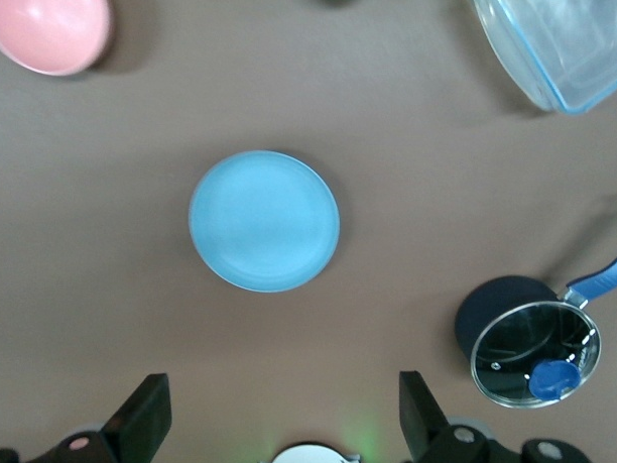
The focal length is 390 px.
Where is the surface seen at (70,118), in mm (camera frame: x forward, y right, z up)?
(511, -312, 148)

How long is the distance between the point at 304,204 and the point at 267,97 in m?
0.147

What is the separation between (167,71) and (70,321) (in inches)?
16.35

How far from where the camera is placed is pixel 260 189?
533 mm

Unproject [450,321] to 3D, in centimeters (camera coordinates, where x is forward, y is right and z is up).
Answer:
(59.7, 21.8, -13.9)

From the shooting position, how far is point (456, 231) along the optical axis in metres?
0.548

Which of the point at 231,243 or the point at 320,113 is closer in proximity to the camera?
the point at 320,113

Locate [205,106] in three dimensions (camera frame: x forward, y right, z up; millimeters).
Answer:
(502, -132, 160)

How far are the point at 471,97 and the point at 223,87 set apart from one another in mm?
313

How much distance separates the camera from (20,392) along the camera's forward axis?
0.661m

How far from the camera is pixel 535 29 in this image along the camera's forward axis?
418mm

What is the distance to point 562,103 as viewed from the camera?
0.418 m

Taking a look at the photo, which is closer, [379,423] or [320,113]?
[320,113]

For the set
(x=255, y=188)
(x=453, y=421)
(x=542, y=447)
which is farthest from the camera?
(x=453, y=421)

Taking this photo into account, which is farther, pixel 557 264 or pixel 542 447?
pixel 557 264

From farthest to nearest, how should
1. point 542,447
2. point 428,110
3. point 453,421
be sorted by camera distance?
point 453,421 > point 428,110 > point 542,447

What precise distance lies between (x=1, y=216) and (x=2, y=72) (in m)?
0.197

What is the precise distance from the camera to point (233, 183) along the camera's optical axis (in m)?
0.531

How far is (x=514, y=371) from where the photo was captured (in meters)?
0.536

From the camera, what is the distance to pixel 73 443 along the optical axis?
0.102 m

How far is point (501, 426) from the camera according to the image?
66.3cm

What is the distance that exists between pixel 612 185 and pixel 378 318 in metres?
0.370

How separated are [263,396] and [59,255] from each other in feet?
1.271
